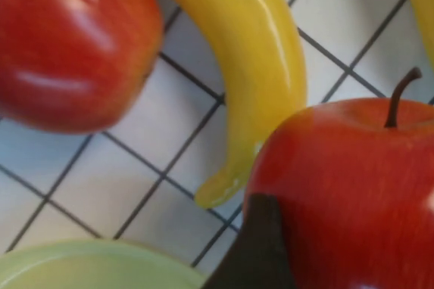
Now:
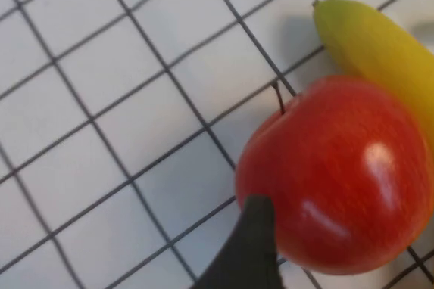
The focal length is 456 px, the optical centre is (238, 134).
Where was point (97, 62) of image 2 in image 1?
out of view
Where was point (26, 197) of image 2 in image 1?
out of view
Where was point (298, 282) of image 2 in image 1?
[106, 156]
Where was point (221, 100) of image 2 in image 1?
out of view
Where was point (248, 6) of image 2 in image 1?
out of view
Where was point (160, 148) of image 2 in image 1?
out of view
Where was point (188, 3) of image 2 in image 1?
out of view
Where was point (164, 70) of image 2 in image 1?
out of view
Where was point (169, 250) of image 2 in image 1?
out of view
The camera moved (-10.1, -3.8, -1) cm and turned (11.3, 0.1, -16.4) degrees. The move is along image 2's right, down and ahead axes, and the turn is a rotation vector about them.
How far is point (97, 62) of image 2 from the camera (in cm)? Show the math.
Match in image 1: out of view, so can't triangulate
Depth by eye ≈ 25.3 cm
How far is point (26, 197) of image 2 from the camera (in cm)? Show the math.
Match in image 1: out of view, so can't triangulate
Depth by eye ≈ 24.4 cm
